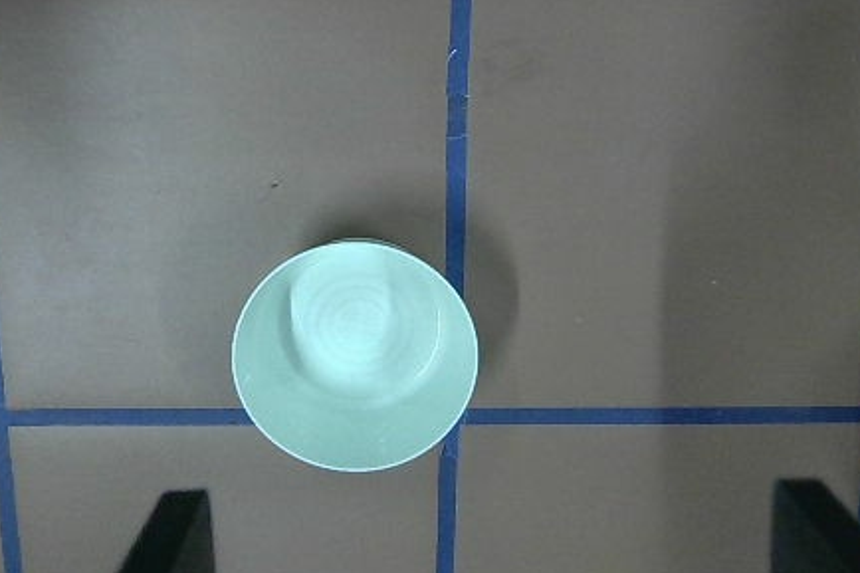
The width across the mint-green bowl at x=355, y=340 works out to 0.12 metres.
